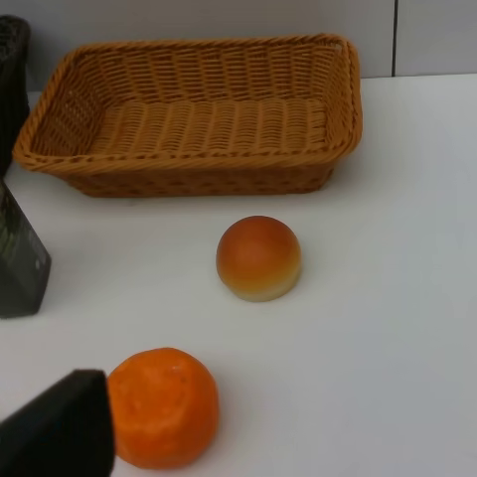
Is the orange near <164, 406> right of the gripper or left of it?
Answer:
left
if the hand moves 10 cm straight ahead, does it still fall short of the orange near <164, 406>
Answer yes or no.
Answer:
yes
